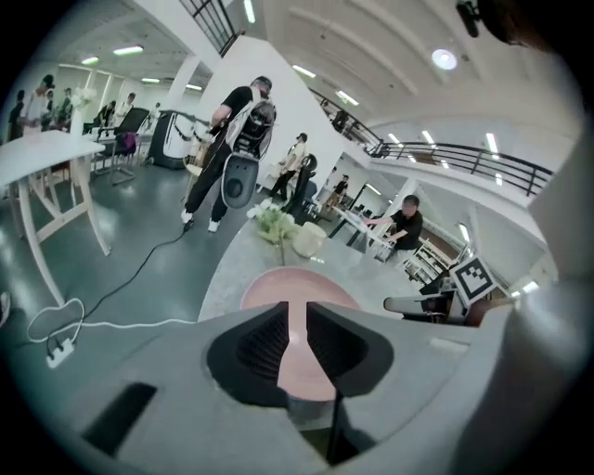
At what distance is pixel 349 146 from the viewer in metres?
4.618

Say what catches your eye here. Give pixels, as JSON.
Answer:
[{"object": "plate", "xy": [290, 281]}]

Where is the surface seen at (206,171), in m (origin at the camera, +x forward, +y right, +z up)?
(1.009, -0.774, 0.530)

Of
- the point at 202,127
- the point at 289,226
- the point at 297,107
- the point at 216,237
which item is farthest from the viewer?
the point at 297,107

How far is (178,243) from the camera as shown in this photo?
41.28 inches

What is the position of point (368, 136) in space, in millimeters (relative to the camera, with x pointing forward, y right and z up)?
(4728, 2889, 3981)

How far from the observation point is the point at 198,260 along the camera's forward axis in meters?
1.038

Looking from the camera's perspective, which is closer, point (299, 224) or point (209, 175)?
point (209, 175)

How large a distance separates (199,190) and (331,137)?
139.55 inches

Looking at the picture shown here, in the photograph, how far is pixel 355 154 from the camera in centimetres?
480.7

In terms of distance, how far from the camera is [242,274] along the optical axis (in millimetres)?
288

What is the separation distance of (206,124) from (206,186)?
7.745 ft

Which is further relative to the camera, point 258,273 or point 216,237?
point 216,237

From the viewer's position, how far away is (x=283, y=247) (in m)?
0.451

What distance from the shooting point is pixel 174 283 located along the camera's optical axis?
30.37 inches

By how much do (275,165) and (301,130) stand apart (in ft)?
3.693

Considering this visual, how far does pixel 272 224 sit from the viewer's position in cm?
44.4

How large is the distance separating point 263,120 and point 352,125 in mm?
5469
